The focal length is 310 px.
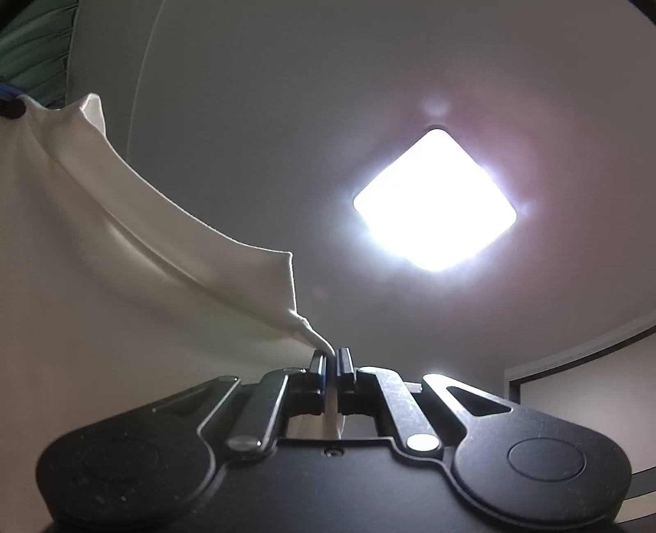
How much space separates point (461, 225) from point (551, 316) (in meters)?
1.060

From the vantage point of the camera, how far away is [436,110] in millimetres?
847

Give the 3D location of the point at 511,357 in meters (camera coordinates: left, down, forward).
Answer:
(-1.291, 0.517, 1.925)

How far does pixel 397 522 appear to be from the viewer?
4.1cm

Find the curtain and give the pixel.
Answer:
[37, 45]

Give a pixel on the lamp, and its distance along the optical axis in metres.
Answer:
(435,201), 1.016 metres

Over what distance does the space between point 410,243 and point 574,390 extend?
1853mm

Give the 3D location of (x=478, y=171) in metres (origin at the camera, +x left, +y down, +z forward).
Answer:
(-0.476, -0.372, 0.885)

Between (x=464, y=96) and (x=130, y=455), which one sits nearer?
(x=130, y=455)

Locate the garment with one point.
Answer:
(103,267)

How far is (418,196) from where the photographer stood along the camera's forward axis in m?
1.021

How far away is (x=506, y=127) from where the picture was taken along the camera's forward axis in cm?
84.1

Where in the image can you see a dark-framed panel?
(582, 390)

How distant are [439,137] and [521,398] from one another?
209.7 centimetres

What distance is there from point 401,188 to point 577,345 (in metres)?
1.874

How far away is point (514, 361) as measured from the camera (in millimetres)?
1957

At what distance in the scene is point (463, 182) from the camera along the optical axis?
3.049ft

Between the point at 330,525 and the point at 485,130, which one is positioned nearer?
the point at 330,525

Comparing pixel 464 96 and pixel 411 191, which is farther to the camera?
pixel 411 191

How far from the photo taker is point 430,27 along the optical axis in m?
0.628

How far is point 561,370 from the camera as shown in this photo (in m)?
1.847
